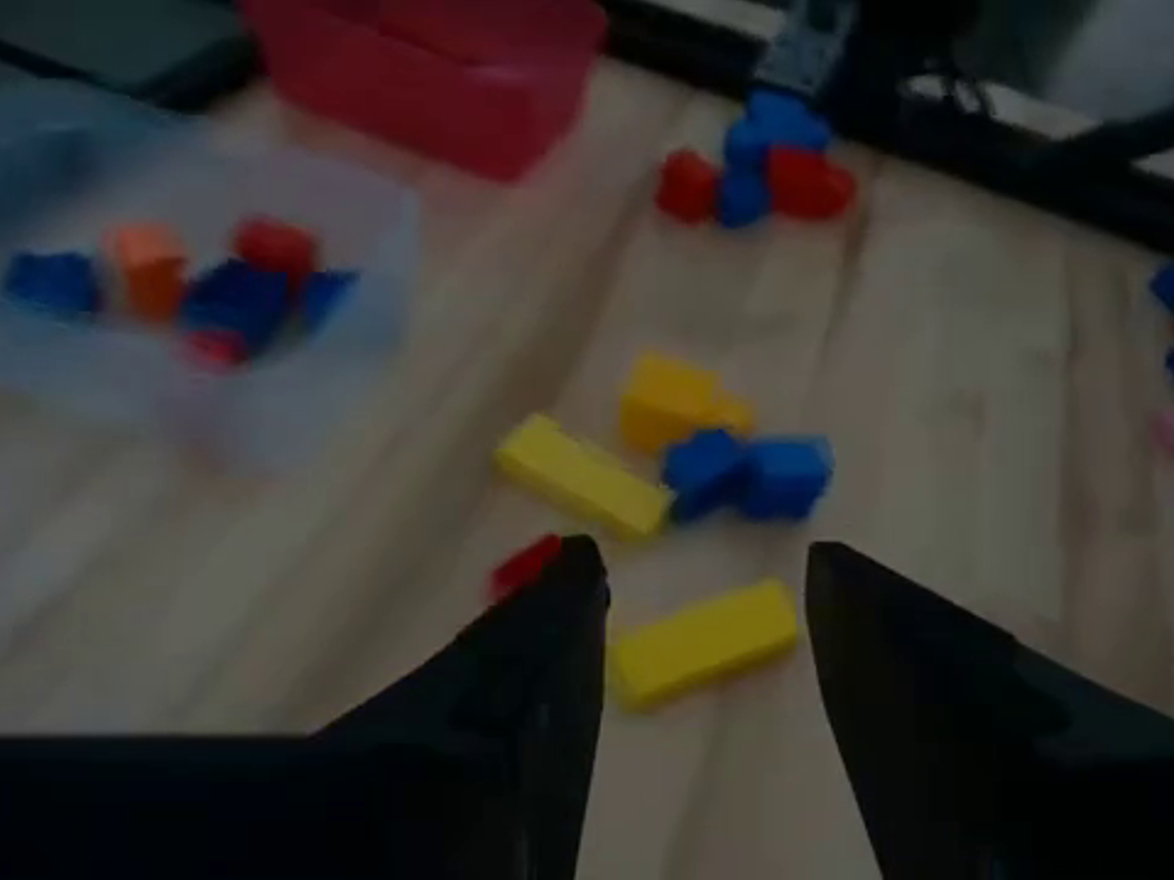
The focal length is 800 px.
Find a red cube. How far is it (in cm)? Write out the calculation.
Location: (685, 192)
Edges: (683, 219), (689, 150)
Apparent size = sqrt((689 - 683)^2 + (219 - 150)^2) = 69 px
True size ≈ 3.9 cm
Depth = focal length * true size / apparent size = 800 * 3.9 / 69 = 45.2 cm
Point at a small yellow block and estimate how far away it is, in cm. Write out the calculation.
Location: (675, 403)
Edges: (621, 403), (746, 403)
Apparent size = 746 - 621 = 125 px
True size ≈ 5.6 cm
Depth = focal length * true size / apparent size = 800 * 5.6 / 125 = 35.8 cm
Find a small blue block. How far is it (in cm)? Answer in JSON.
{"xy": [55, 283], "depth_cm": 33.3}
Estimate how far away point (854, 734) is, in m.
0.091
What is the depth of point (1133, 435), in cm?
43.0
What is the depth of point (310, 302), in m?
0.356
